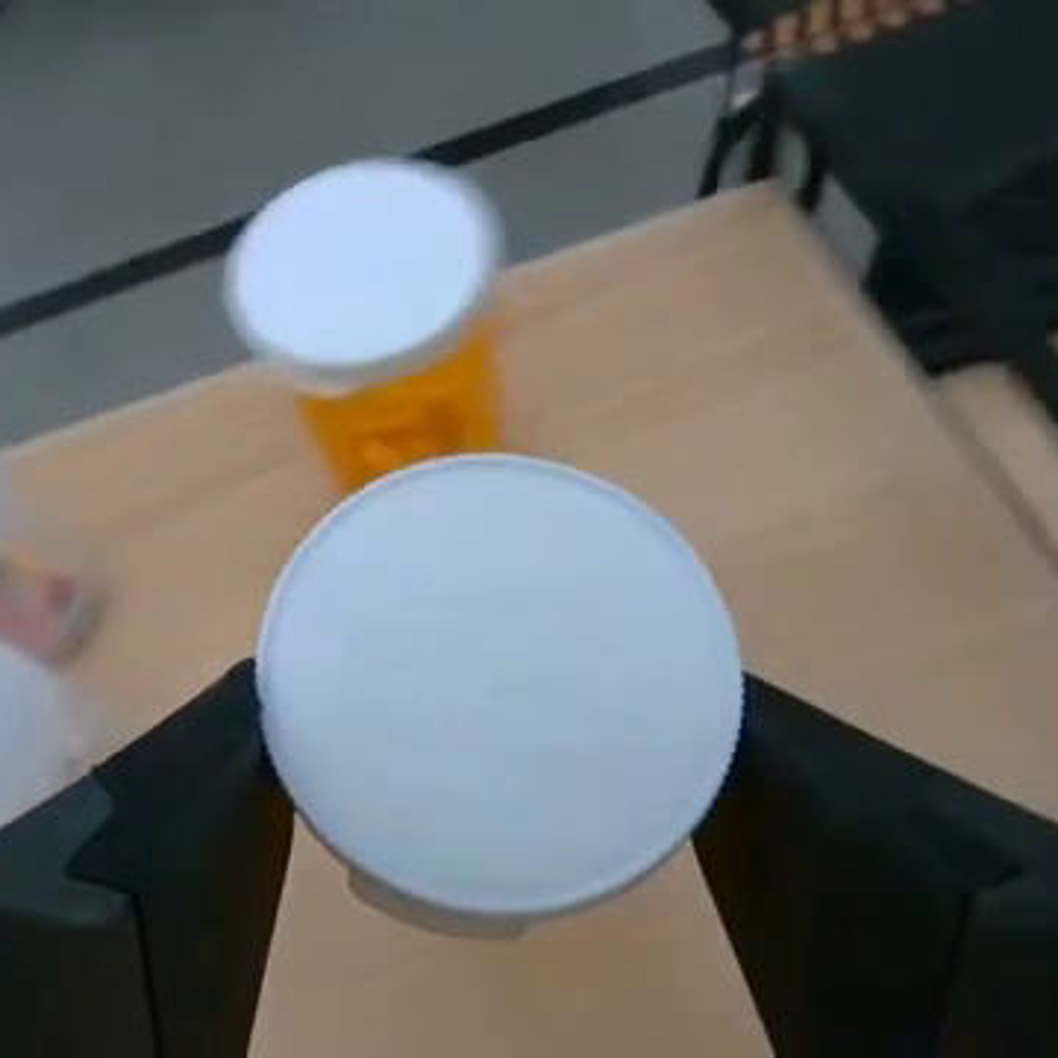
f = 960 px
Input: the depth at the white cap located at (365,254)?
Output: 15.3 cm
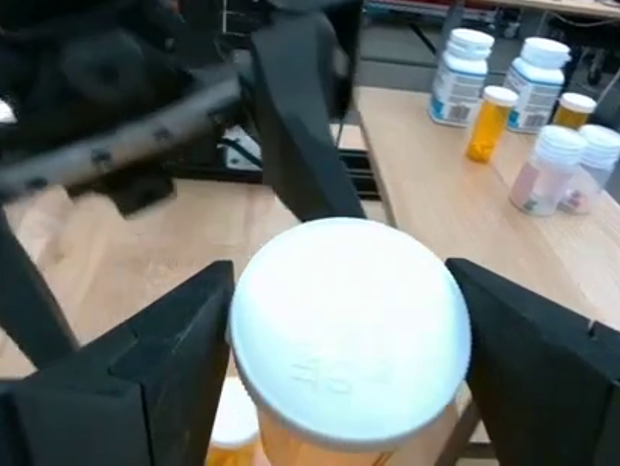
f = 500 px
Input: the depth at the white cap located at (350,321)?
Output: 9.1 cm
